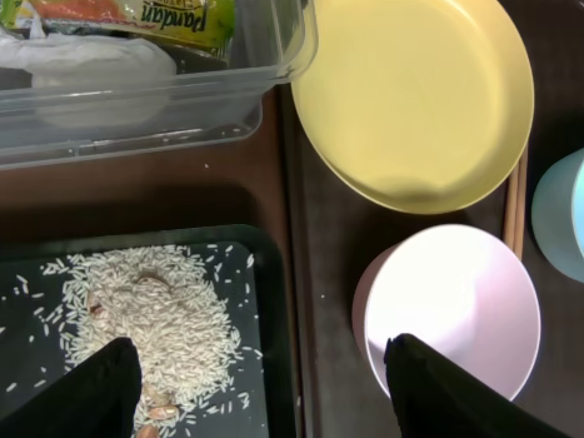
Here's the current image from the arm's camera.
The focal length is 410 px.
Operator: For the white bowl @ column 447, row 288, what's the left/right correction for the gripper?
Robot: About 5.3 in to the right.
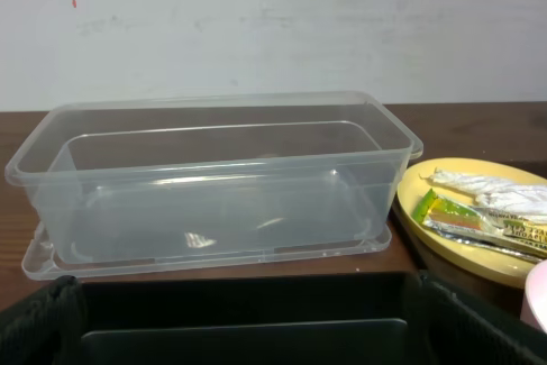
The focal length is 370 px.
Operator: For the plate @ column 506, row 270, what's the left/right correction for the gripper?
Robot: About 8.9 in to the right.
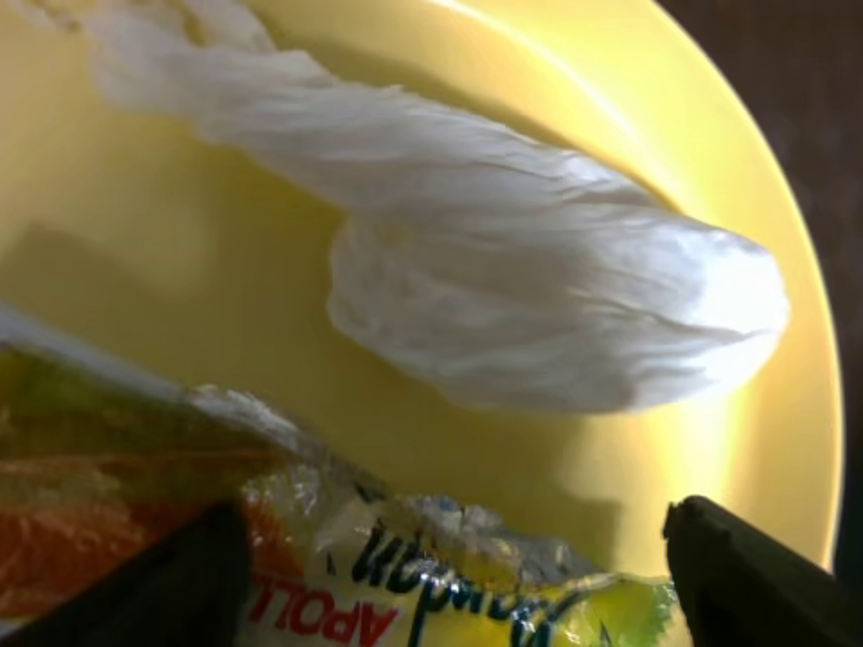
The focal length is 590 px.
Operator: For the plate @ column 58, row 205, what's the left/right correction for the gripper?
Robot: About 2.6 in to the left.
